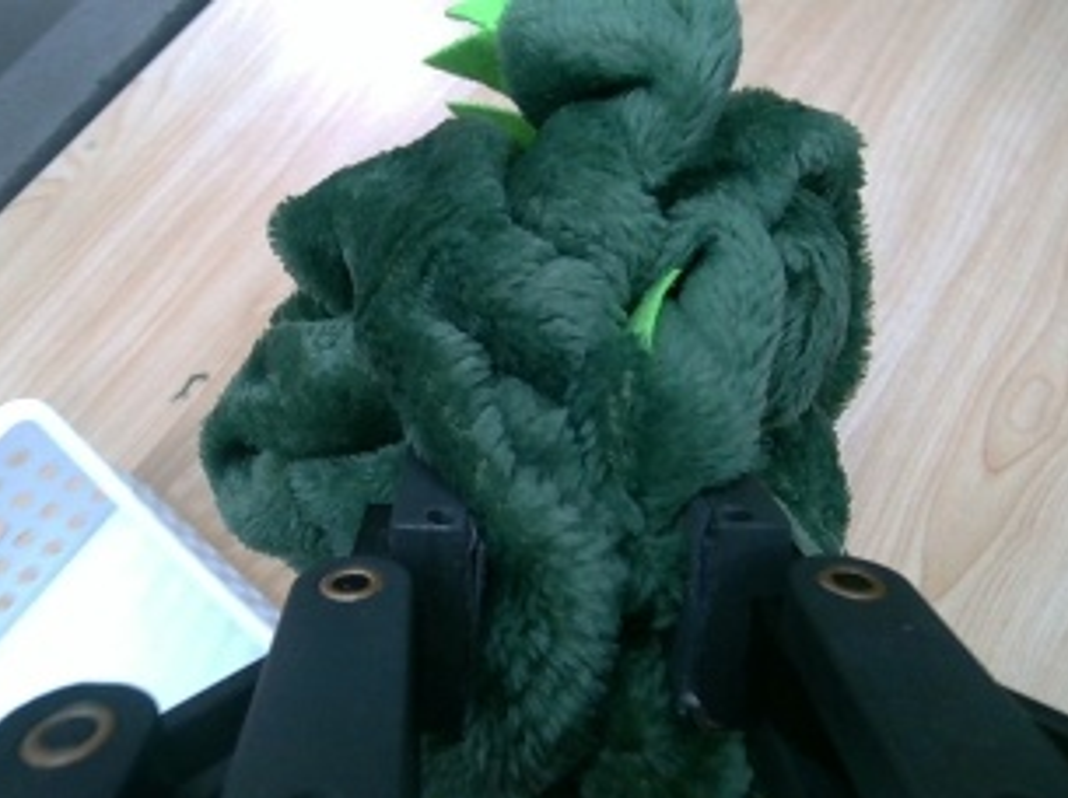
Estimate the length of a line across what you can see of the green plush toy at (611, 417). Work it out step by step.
True span ≈ 9.7 cm
Edge pixels: (219, 409), (831, 423)
Span in pixels = √((831 − 219)² + (423 − 409)²) = 612 px
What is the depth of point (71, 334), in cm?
36.9
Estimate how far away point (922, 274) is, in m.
0.304
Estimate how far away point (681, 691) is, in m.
0.080
